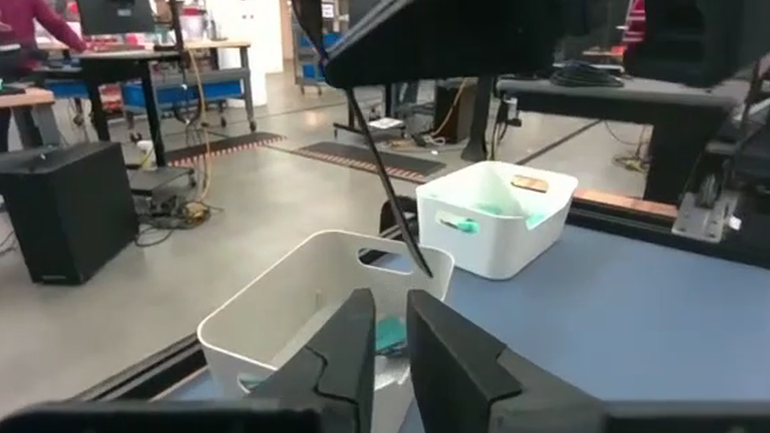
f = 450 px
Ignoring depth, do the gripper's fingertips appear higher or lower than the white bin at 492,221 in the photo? lower
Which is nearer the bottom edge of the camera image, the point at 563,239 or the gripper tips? the gripper tips
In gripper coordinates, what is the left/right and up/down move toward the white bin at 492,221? 5.5 in right; 3.9 in down
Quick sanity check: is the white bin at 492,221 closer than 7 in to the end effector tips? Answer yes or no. no
